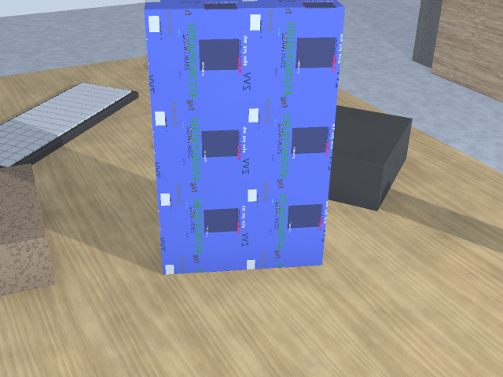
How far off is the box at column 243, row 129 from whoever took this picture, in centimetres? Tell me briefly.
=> The camera is 61 centimetres from the box at column 243, row 129.
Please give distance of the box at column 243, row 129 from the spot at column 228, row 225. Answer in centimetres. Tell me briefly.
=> ~12 centimetres
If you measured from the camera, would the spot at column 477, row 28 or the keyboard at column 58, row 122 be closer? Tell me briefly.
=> The keyboard at column 58, row 122 is closest.
